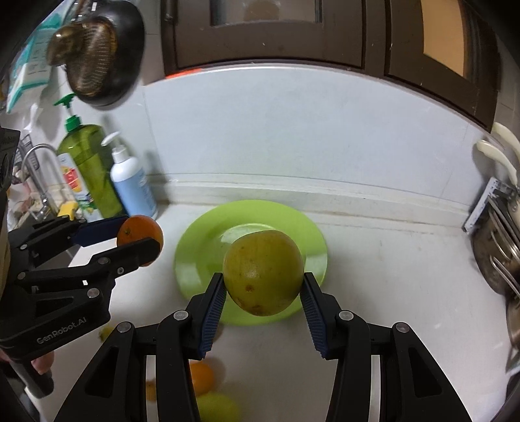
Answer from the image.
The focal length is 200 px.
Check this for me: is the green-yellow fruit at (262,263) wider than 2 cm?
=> yes
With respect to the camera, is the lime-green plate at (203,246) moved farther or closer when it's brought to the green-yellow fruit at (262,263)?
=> closer
